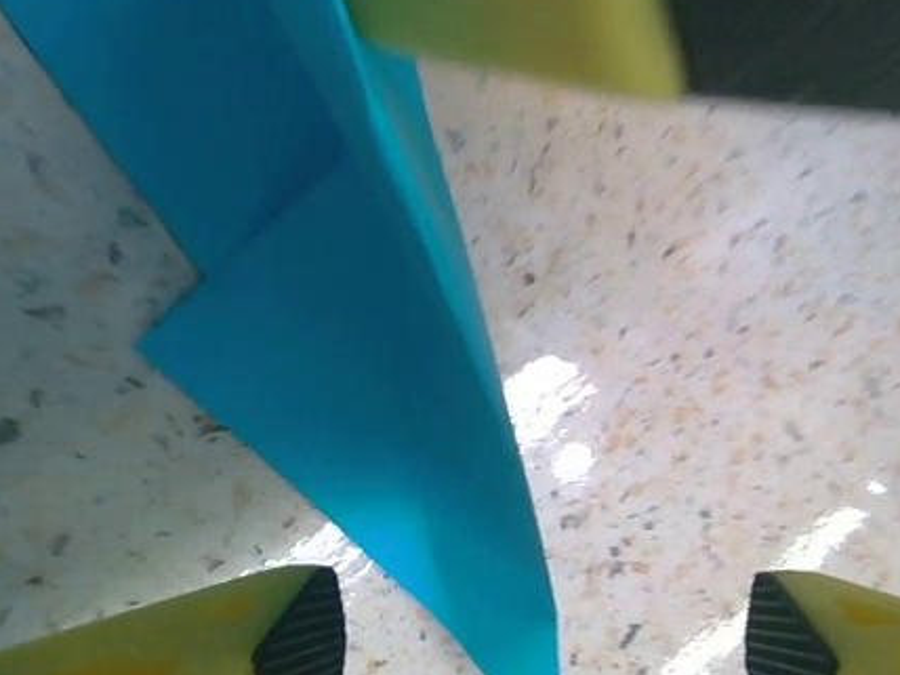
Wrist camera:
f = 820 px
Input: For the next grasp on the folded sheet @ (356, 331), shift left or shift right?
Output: Left
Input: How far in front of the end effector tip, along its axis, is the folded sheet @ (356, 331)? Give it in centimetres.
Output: 3.6 cm
